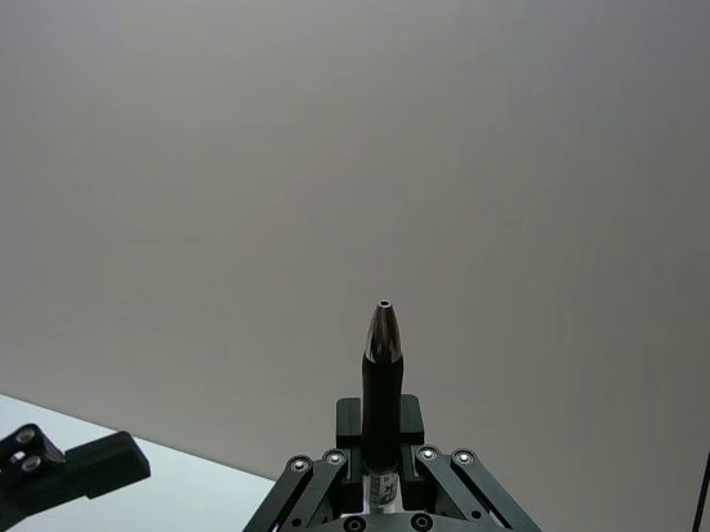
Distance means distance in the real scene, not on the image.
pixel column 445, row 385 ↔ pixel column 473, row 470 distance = 13 in
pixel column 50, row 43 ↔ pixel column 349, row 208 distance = 15 in
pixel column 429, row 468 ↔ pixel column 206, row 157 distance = 17 in
